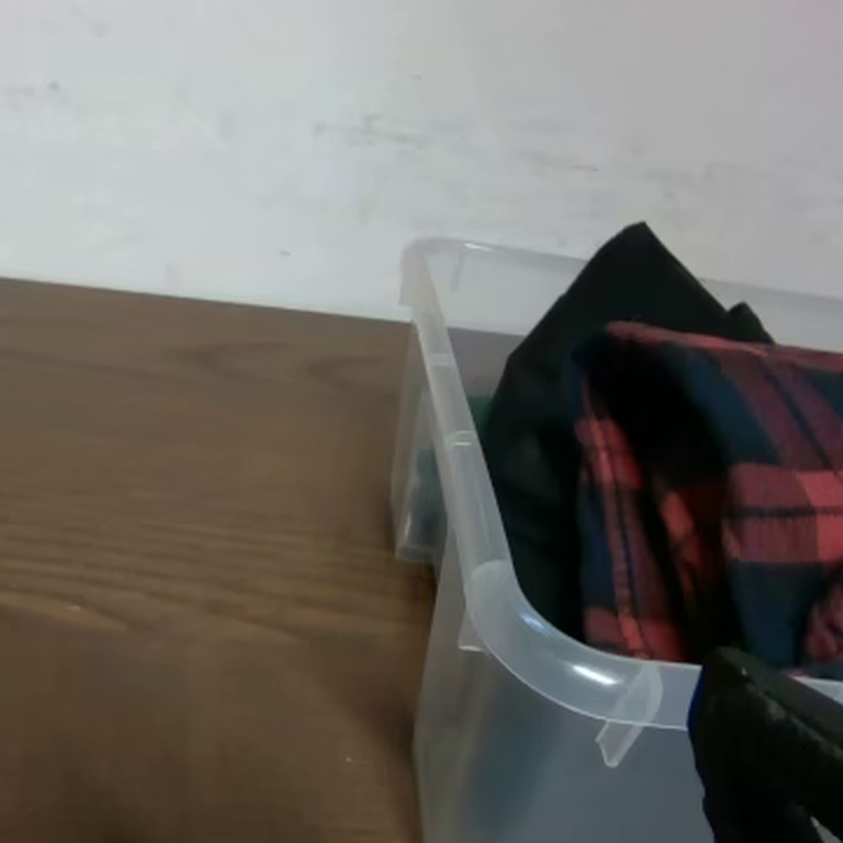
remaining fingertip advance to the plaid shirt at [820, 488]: 4 inches.
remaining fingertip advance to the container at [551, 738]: 2 inches.
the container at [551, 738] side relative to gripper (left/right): Right.
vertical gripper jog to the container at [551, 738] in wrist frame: Down: 3 inches.
